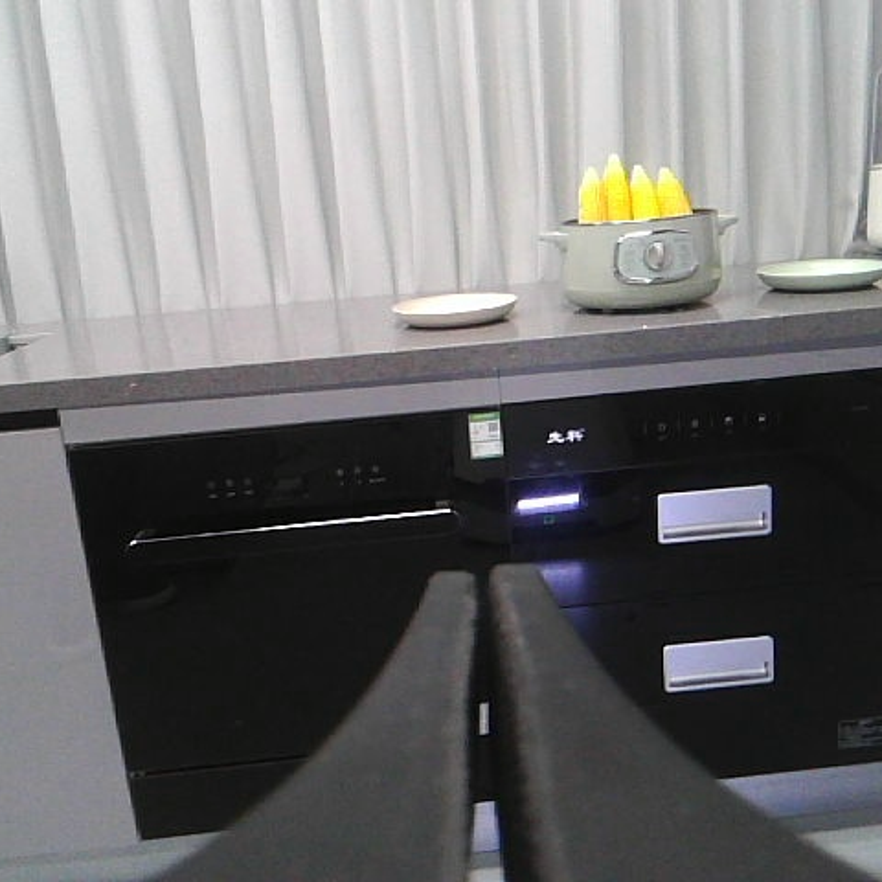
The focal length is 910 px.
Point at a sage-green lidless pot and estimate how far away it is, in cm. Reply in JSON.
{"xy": [638, 267], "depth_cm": 128.4}
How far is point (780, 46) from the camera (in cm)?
176.0
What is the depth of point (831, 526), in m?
1.310
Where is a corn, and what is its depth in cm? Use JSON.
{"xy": [640, 193], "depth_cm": 145.6}
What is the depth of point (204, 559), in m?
1.259
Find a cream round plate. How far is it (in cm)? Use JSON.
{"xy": [454, 309], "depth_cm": 146.2}
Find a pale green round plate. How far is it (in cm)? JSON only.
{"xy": [825, 274], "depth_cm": 137.8}
